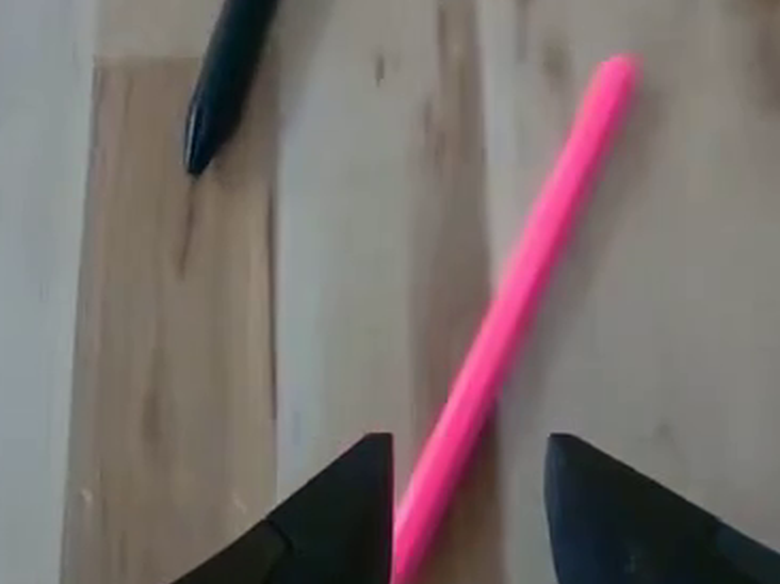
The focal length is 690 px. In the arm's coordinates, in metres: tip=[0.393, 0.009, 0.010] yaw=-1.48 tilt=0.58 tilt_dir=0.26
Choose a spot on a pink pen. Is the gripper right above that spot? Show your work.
Pink pen: at (440, 467)
Where the gripper would land: (484, 475)
Offset right in the image ≈ -0.008 m
Offset up in the image ≈ 0.002 m
Image right, in the arm's axes = (cos(yaw), sin(yaw)) = (cos(-1.48), sin(-1.48)) = (0.091, -0.996)
Image up, in the arm's axes = (-sin(yaw), cos(yaw)) = (0.996, 0.091)
Move = offset right × image right + offset up × image up = -0.008 × (0.091, -0.996) + 0.002 × (0.996, 0.091) = (0.001, 0.008) m
Target = tip + move = (0.393, 0.009) + (0.001, 0.008) = (0.394, 0.017) m
Distance to move = √(0.001² + 0.008²) = 0.008 m
Lined up (within 0.02 m)? 0.008 < 0.02, so yes
